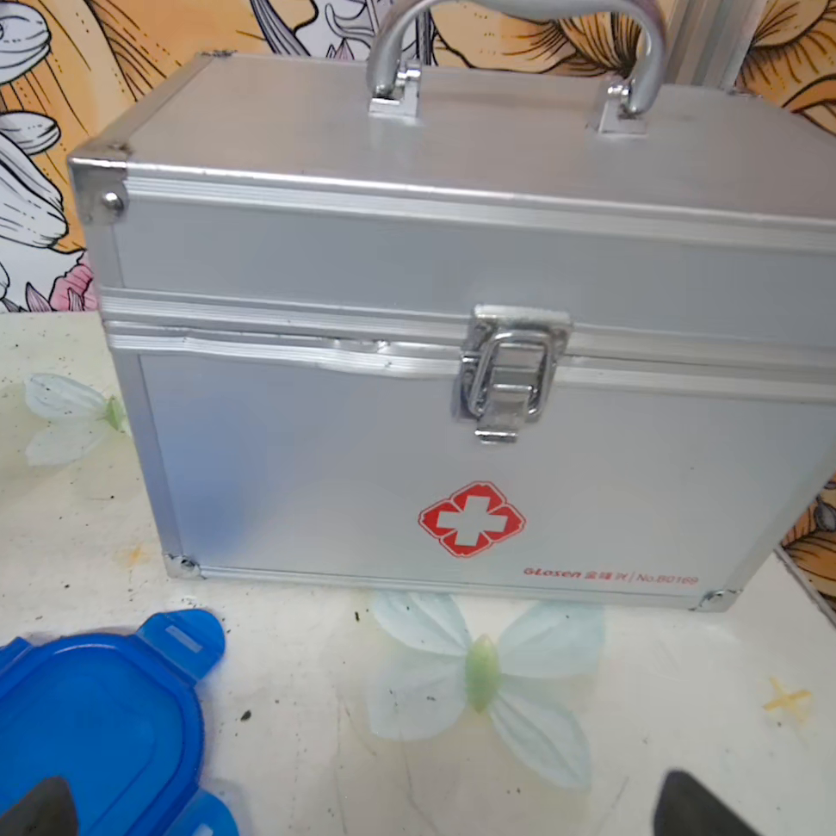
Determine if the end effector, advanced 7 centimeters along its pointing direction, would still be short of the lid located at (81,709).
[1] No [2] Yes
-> [2] Yes
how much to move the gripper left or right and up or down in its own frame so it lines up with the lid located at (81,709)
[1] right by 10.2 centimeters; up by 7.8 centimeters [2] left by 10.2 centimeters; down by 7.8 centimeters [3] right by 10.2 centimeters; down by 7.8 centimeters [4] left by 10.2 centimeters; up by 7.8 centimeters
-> [2] left by 10.2 centimeters; down by 7.8 centimeters
